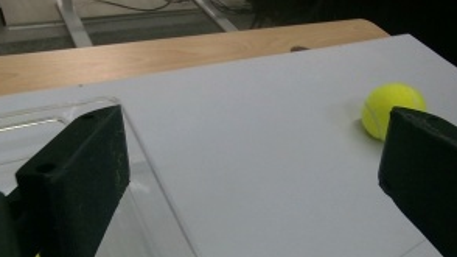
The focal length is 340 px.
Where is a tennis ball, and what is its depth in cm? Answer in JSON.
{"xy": [397, 94], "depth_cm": 36.3}
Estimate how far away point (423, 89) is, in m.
0.510
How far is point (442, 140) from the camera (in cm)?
8.1
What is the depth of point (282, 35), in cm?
58.0
